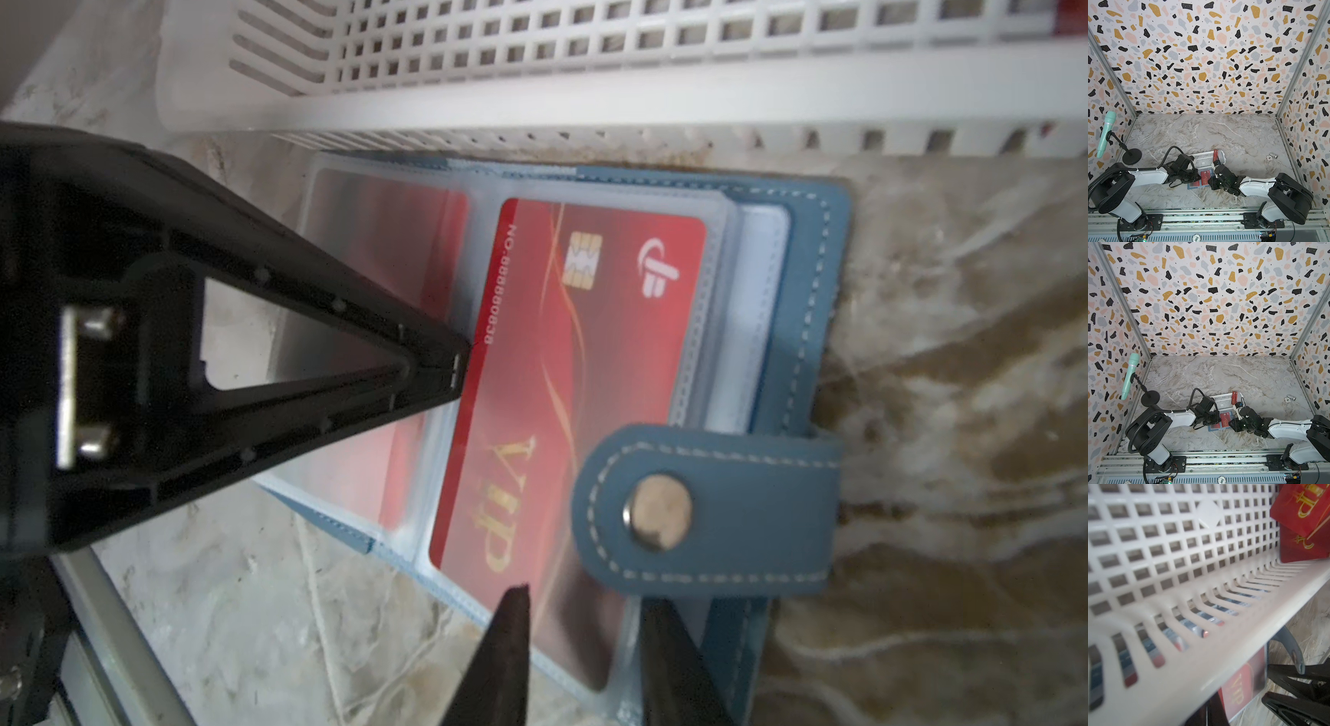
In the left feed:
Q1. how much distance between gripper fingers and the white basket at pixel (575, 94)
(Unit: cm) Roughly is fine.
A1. 8 cm

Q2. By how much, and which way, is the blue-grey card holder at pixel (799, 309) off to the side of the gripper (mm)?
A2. right: 39 mm

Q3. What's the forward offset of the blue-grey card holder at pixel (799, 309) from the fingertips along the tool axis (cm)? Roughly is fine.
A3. 2 cm

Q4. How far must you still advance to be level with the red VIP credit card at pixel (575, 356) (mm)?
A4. 30 mm

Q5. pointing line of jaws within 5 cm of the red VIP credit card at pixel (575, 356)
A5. yes

